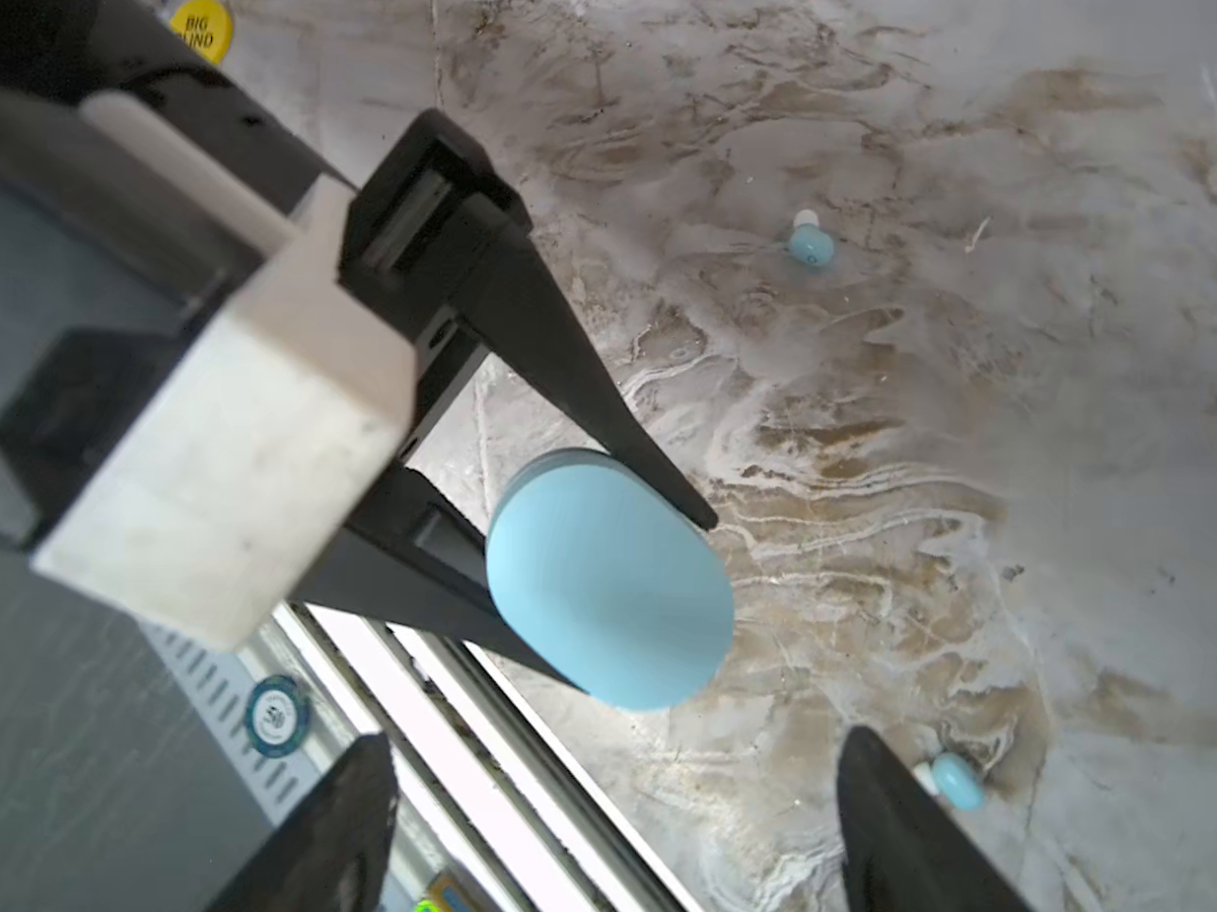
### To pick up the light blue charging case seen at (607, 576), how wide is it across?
4 cm.

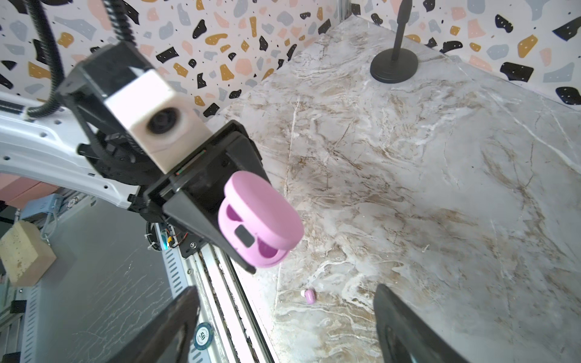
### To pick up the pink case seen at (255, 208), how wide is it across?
5 cm.

